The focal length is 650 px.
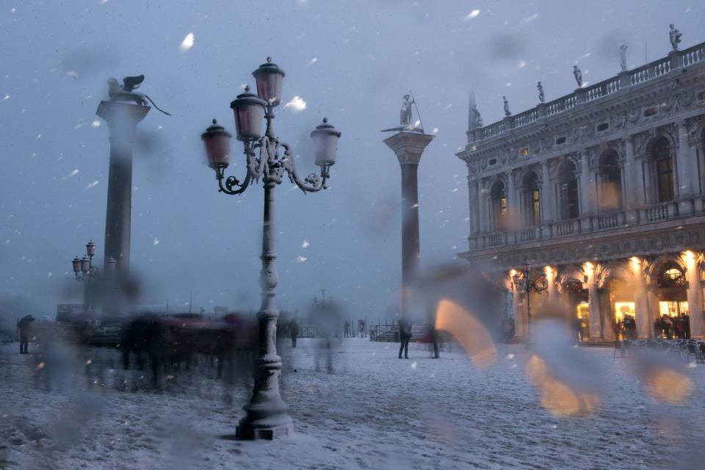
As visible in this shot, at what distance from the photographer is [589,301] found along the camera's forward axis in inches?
1205

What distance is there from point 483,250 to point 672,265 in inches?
447

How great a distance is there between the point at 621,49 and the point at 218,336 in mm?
23011

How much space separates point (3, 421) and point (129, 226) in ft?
66.1

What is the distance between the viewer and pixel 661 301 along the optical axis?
27.8 meters

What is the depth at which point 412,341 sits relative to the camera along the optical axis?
34281mm

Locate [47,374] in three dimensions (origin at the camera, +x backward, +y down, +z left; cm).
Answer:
(-1688, 361, 787)

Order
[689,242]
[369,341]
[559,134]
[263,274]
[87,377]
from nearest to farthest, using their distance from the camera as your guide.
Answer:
[263,274] → [87,377] → [689,242] → [559,134] → [369,341]

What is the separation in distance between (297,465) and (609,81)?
29.0m

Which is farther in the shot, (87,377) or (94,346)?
(94,346)

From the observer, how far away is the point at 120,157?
28484mm

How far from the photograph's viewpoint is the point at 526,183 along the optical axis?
35.4m

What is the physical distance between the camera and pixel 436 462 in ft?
21.4

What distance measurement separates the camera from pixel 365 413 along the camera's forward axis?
9812 mm

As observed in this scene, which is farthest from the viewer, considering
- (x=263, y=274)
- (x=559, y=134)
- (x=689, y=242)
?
(x=559, y=134)

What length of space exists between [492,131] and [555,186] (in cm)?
646

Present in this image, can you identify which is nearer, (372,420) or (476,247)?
(372,420)

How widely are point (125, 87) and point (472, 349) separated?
20.5m

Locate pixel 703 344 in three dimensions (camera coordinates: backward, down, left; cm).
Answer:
(-1977, 331, -1059)

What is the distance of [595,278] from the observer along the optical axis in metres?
30.2

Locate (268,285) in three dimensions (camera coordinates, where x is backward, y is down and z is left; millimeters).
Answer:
(-8102, 623, 1041)

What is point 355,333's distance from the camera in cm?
5703
